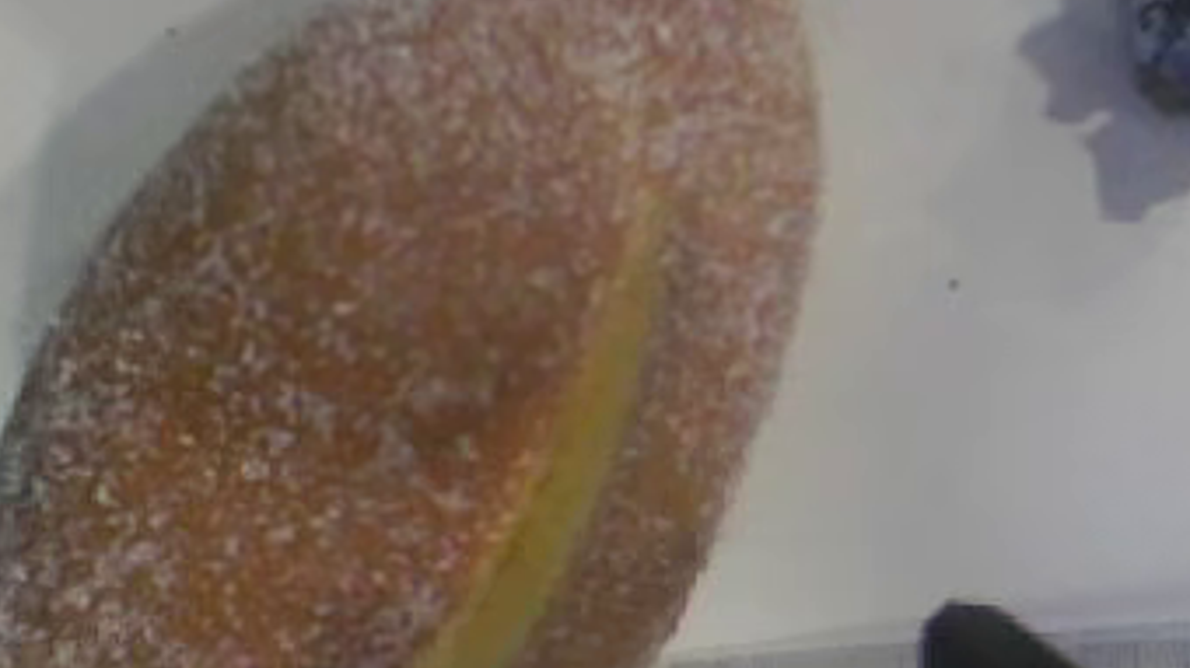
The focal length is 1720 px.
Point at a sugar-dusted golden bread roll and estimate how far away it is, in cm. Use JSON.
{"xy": [386, 421], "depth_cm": 13.6}
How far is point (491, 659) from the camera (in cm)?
14.6
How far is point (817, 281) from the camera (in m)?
0.194
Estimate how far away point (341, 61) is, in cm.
14.3
